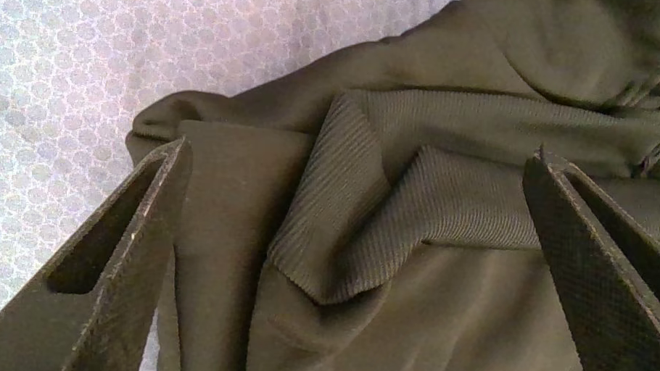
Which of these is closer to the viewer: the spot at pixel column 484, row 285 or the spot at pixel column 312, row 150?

The spot at pixel column 312, row 150, by the look of it.

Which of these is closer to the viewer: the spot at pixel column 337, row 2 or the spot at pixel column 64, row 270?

The spot at pixel column 64, row 270, by the look of it.

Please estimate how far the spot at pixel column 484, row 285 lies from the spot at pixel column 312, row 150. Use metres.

They're about 0.118 metres apart.

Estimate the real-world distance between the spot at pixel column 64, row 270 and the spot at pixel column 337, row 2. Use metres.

About 0.173 metres apart.

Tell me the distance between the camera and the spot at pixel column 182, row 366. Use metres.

Depth: 0.176 metres.

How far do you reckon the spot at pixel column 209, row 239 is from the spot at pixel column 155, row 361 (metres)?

I get 0.064 metres.

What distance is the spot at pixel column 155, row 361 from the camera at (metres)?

It's roughly 0.189 metres from the lens.

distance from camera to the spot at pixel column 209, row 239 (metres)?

Its depth is about 0.166 metres.

